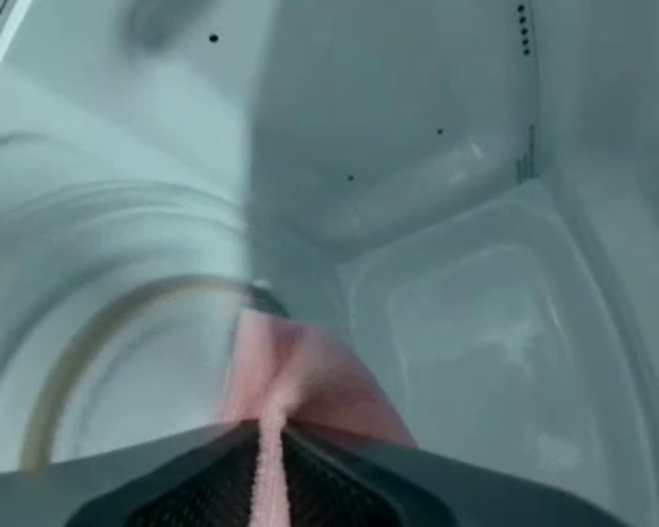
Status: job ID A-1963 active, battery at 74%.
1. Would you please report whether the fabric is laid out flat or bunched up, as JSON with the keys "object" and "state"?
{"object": "fabric", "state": "bunched up"}
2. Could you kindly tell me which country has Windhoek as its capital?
Windhoek is the capital of Namibia.
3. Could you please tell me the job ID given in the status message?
A-1963
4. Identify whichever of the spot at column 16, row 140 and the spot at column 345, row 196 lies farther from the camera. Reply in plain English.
Between the spot at column 16, row 140 and the spot at column 345, row 196, the more distant from the lens is the spot at column 345, row 196.
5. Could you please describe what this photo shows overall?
A dark gripper at the bottom of the view is holding a piece of pink cloth. Around it are smooth, pale moulded surfaces with a few small dark dots, and a beige curved band is visible on the left. A shadow falls across part of the pale surface.
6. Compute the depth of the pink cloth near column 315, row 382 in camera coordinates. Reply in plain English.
The z-distance from the camera to the pink cloth near column 315, row 382 is 4.6 in.
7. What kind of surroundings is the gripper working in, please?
It is working in a space with smooth, whitish moulded surfaces.
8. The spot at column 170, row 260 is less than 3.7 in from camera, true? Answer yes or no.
no
